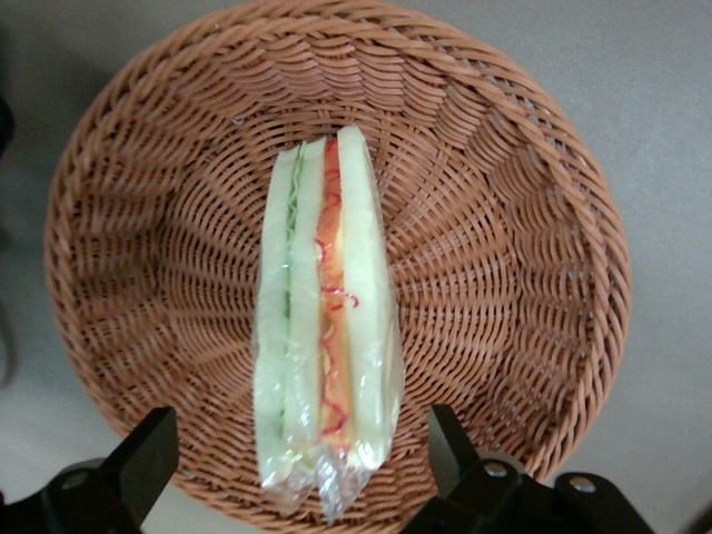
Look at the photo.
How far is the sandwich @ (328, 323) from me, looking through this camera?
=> Roughly 16.5 cm
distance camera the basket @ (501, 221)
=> Roughly 23.0 cm
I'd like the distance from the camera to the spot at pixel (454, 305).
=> Roughly 24.3 cm
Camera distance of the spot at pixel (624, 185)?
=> Roughly 22.9 cm
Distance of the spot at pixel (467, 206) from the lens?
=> Roughly 22.8 cm
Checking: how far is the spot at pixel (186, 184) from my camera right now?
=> Roughly 24.5 cm
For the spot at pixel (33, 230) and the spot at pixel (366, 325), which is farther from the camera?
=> The spot at pixel (33, 230)
